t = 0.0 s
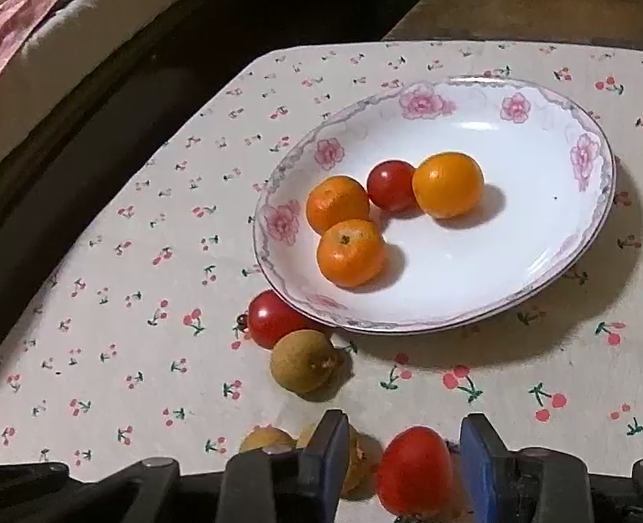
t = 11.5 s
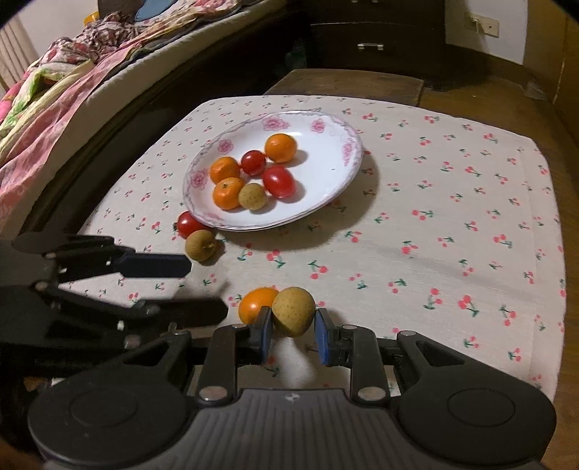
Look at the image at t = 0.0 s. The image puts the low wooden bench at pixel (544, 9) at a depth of 43.4 cm.
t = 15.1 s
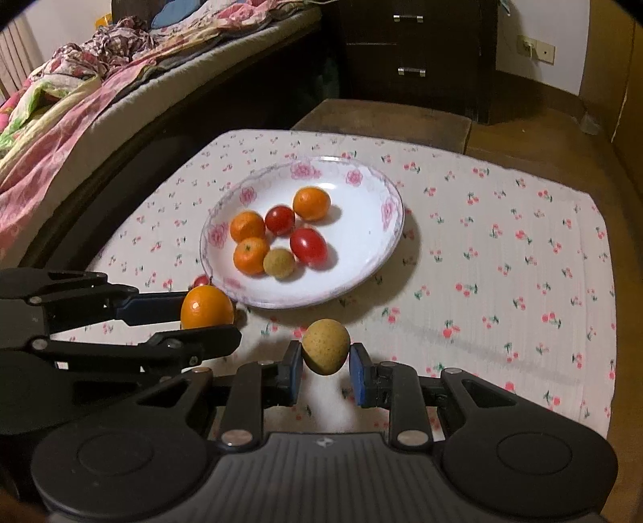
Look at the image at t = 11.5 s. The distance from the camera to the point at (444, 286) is 18.3 cm.
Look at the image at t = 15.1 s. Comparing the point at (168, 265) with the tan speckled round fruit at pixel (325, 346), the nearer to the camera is the tan speckled round fruit at pixel (325, 346).
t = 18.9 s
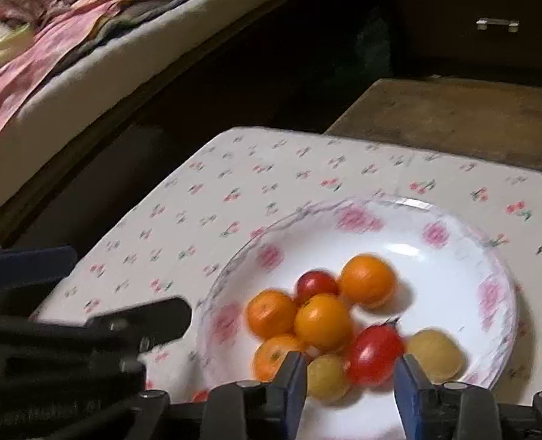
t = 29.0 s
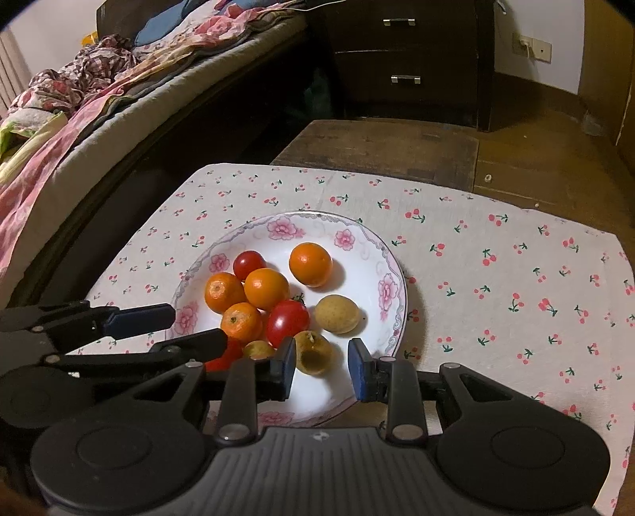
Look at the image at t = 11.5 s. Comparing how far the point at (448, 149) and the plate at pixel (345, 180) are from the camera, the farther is the point at (448, 149).
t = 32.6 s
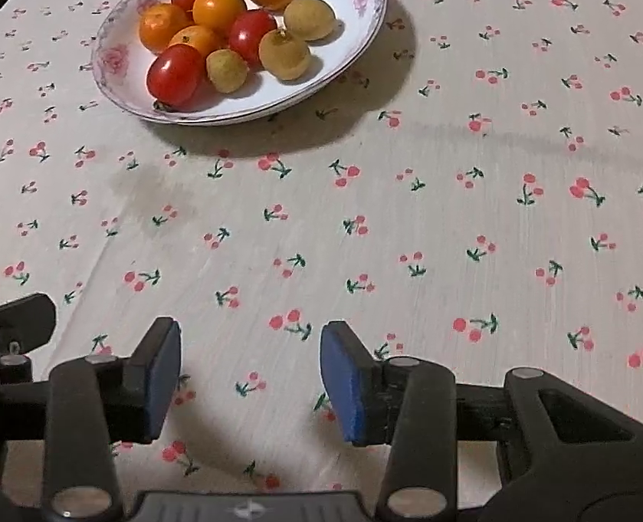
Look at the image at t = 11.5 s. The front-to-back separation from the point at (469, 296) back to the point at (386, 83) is 21.7 cm.
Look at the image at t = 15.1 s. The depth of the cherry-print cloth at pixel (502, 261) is 23.3 cm.
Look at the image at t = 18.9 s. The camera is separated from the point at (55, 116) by 40.5 cm.
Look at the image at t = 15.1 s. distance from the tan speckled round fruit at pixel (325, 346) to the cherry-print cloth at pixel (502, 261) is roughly 18.9 cm
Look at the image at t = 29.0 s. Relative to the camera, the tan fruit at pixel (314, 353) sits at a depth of 18.6 cm.
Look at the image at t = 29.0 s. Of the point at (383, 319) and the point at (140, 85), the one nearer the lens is the point at (383, 319).
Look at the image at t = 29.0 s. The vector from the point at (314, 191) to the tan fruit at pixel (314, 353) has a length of 19.5 cm.
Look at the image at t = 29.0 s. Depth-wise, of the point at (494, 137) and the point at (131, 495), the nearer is the point at (131, 495).
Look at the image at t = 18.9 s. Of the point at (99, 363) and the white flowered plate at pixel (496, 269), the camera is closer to the point at (99, 363).
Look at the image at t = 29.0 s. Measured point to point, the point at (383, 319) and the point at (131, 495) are 18.1 cm apart.
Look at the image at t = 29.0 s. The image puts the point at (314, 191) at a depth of 31.9 cm.
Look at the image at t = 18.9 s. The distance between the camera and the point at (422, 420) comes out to 9.2 cm.
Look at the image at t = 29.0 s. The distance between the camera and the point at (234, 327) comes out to 20.7 cm.
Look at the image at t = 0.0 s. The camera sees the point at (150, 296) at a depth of 33.9 cm.
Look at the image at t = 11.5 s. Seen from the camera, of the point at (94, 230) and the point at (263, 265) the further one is the point at (94, 230).
